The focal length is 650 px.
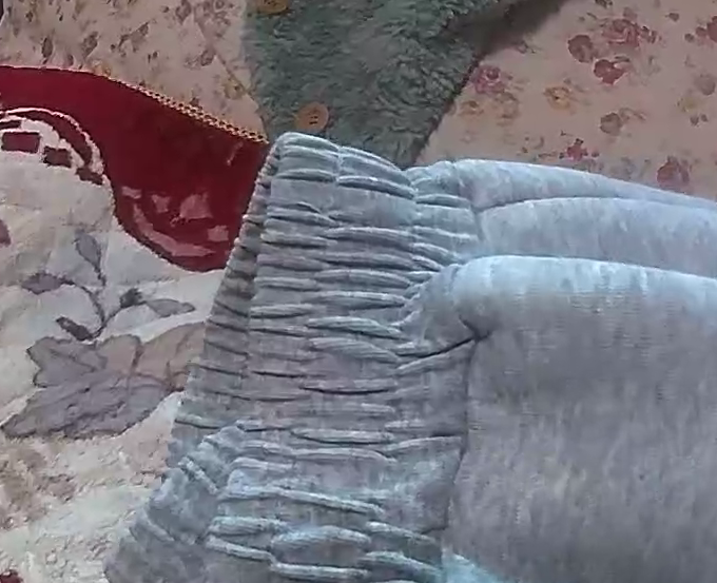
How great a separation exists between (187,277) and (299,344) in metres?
0.319

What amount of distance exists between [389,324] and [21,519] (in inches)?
7.28

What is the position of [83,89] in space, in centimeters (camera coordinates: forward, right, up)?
(50.9, -24.4, 18.1)

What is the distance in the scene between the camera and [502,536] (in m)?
0.102

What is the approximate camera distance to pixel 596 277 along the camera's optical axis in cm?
12.1

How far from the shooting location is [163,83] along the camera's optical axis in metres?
0.538

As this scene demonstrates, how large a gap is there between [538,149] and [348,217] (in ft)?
1.157

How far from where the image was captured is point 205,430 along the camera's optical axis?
13.5 cm

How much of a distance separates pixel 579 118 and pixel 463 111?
8.6cm

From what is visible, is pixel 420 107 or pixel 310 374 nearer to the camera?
pixel 310 374

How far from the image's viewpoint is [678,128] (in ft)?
1.430

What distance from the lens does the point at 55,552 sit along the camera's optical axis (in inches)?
8.06

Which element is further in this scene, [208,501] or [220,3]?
[220,3]

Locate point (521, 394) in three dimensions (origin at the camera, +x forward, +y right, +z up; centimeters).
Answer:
(11.6, 3.0, -1.9)

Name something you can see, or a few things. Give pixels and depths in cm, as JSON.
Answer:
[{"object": "ribbed waistband", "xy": [331, 381], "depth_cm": 12.8}]

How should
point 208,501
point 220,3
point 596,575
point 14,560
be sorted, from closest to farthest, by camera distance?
1. point 596,575
2. point 208,501
3. point 14,560
4. point 220,3

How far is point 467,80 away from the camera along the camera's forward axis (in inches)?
18.88

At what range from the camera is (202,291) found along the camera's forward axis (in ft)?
1.373
